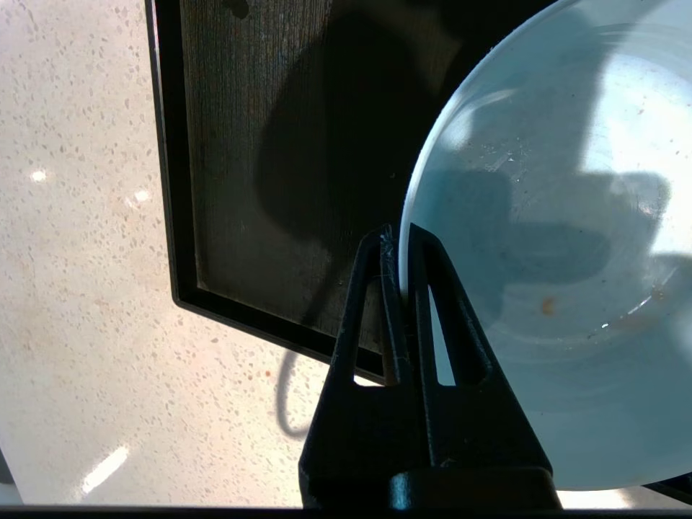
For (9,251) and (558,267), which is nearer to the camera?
(558,267)

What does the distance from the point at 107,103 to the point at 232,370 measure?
0.519 feet

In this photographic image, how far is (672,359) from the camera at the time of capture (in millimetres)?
138

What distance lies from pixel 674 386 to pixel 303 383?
0.174m

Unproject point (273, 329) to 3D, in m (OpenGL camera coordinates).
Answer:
(-0.036, -0.034, -0.234)

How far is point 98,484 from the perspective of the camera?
420 mm

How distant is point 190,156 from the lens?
22.4cm

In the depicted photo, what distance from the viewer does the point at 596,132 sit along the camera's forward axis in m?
0.134

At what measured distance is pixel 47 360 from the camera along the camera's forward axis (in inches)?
14.58

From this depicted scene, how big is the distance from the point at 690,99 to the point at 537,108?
3.8cm

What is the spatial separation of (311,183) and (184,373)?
16.7 cm

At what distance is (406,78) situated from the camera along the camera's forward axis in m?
0.170

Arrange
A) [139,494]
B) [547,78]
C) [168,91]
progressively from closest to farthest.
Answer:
[547,78] < [168,91] < [139,494]

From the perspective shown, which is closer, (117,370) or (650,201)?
(650,201)

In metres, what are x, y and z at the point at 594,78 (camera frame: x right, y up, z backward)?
(0.068, 0.049, -0.126)

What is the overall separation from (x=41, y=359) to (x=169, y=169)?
0.830ft

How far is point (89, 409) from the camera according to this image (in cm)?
37.1

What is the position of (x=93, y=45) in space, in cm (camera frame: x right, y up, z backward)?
(-12.2, 10.4, -23.0)

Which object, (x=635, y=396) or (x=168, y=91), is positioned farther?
(x=168, y=91)

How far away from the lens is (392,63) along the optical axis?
0.170m

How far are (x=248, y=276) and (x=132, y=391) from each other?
6.45 inches

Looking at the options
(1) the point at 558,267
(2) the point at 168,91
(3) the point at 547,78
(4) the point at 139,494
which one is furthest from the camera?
(4) the point at 139,494

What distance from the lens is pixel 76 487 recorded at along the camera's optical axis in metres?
0.445
